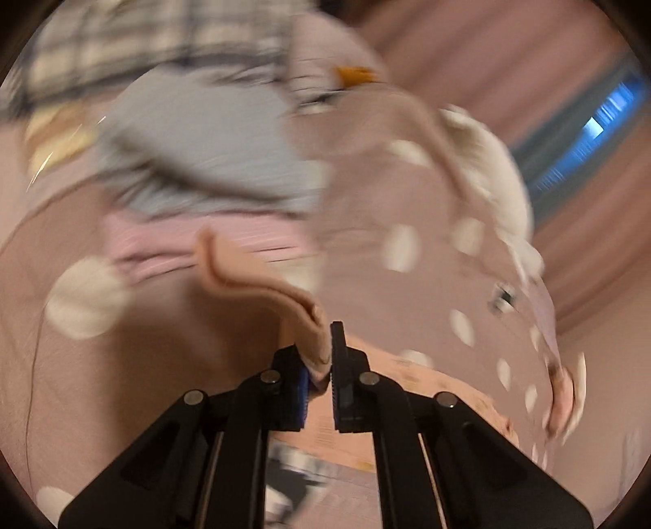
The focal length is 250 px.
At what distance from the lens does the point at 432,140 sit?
1.147 feet

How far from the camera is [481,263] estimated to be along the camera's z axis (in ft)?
1.372

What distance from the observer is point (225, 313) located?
0.174 m

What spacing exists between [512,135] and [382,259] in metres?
1.108

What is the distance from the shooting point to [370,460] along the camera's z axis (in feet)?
0.572

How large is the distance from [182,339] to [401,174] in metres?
0.342

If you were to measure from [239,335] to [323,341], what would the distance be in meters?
0.115

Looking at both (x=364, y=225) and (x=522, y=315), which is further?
(x=522, y=315)

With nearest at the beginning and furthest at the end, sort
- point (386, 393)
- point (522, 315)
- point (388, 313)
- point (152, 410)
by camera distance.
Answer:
point (386, 393) → point (152, 410) → point (388, 313) → point (522, 315)

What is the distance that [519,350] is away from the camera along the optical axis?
429mm

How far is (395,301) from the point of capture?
308 mm

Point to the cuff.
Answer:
(261, 285)

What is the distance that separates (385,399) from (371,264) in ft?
0.777

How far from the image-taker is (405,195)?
333 millimetres

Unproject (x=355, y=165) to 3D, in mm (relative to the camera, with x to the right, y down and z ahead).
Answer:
(43, -144, 337)

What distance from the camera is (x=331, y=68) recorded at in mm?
449

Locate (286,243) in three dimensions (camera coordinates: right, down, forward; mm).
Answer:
(-37, -22, 231)

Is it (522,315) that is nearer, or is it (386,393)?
(386,393)
